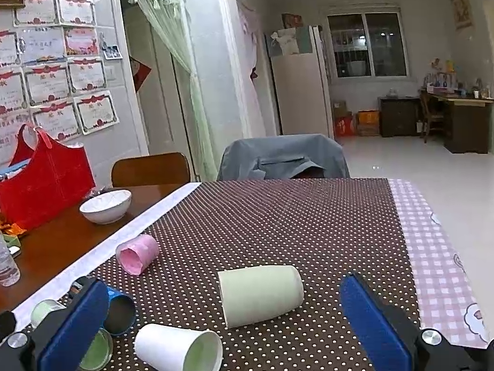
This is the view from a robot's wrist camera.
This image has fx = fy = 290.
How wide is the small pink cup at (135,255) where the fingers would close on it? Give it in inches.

My estimate is 2.4 inches.

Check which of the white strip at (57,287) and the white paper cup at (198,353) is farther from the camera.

The white strip is further away.

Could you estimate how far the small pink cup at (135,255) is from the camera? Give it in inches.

I'd say 21.0 inches.

